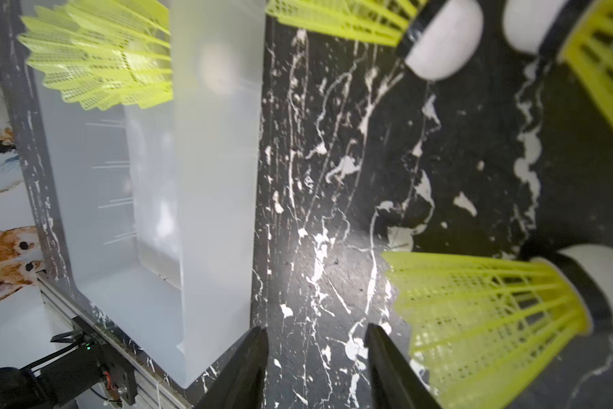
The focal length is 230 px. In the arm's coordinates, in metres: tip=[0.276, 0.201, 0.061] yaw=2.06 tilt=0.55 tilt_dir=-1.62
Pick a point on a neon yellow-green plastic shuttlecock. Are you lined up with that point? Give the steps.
Neon yellow-green plastic shuttlecock: at (112, 27)
Spot straight below the gripper: (357, 282)
Error right in the picture: about -0.116 m
Error up in the picture: about 0.130 m
Picture right, in the arm's axes = (cos(yaw), sin(yaw)) = (cos(2.06), sin(2.06)) = (-0.470, 0.883)
Picture up, in the arm's axes = (-sin(yaw), cos(yaw)) = (-0.883, -0.470)
Move = error right * picture right + error up * picture up = -0.116 * (-0.470, 0.883) + 0.130 * (-0.883, -0.470) = (-0.060, -0.164) m
Goal = tip + move = (0.276, 0.201) + (-0.060, -0.164) = (0.216, 0.037) m
Length of the move = sqrt((-0.060)^2 + (-0.164)^2) = 0.175 m
Lined up (within 0.02 m)? 0.175 >= 0.02, so no
